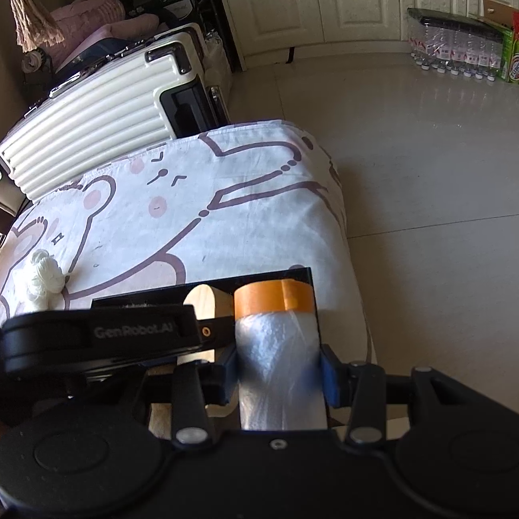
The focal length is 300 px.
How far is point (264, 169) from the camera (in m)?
0.380
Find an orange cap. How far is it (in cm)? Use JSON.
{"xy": [274, 294], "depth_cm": 12.2}
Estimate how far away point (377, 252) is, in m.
0.490
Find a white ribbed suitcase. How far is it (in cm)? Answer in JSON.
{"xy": [145, 96], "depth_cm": 38.6}
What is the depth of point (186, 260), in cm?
32.2
